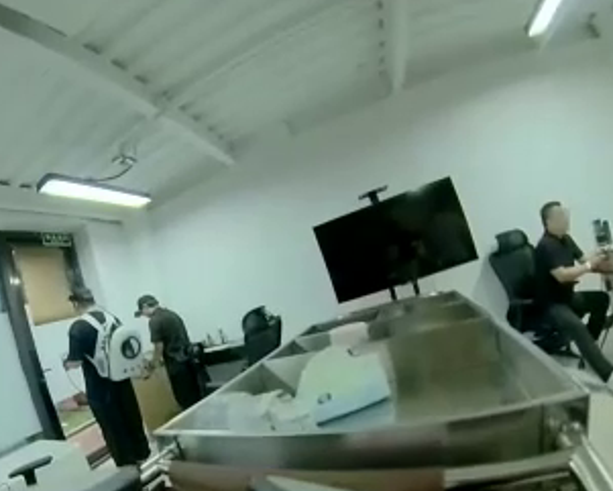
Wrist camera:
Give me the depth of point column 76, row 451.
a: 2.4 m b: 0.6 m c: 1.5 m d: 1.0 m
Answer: c
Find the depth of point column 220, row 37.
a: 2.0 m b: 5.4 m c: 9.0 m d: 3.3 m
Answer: a
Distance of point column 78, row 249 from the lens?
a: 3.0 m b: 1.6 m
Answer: a
